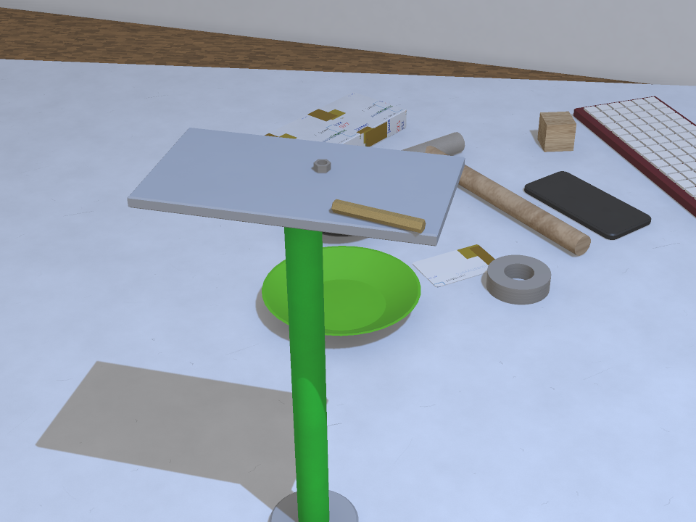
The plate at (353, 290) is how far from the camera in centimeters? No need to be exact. 110 cm
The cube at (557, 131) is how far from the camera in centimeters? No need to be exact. 136 cm
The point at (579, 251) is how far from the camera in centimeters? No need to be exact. 116 cm
